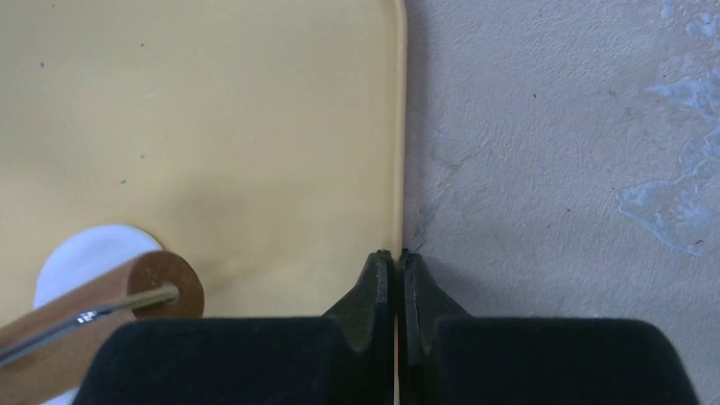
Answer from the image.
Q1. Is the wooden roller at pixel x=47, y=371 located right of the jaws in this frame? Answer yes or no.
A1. No

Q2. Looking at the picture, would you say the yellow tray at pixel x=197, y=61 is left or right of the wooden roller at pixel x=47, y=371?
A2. right

